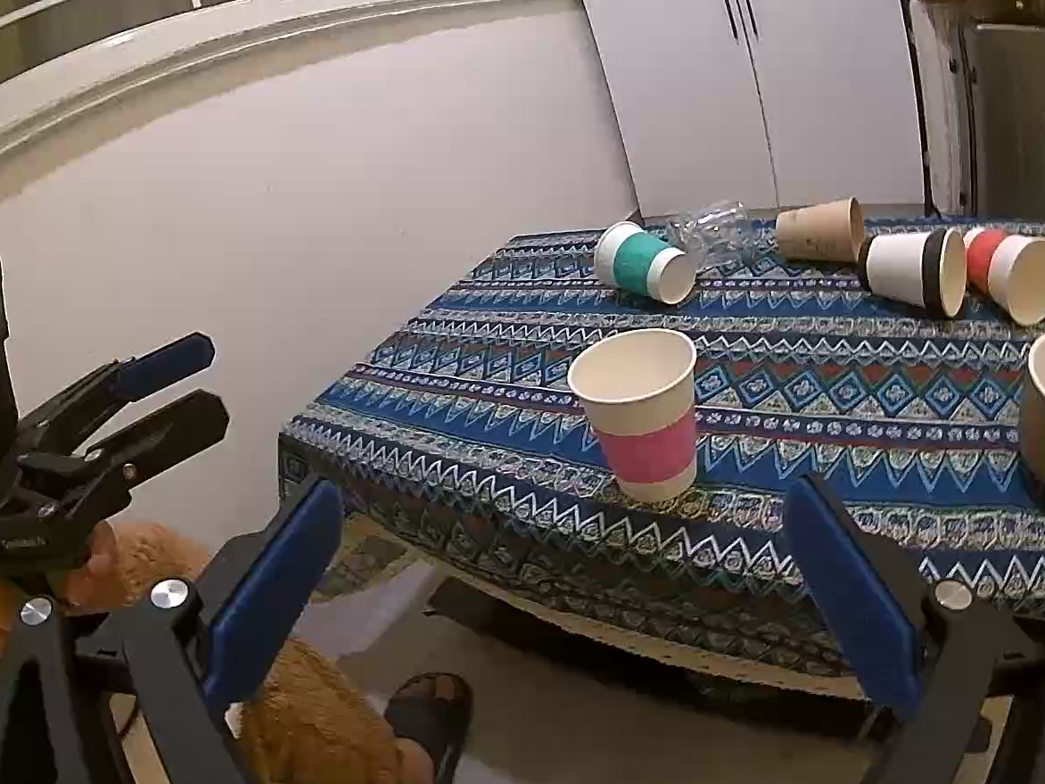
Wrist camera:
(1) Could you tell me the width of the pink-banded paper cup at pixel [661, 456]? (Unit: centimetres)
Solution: ~6.1 cm
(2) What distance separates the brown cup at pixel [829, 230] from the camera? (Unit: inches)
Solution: ~19.4 in
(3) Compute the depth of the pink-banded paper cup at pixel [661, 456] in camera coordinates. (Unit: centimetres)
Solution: ~31.1 cm
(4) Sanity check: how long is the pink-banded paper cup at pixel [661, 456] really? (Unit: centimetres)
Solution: ~10.5 cm
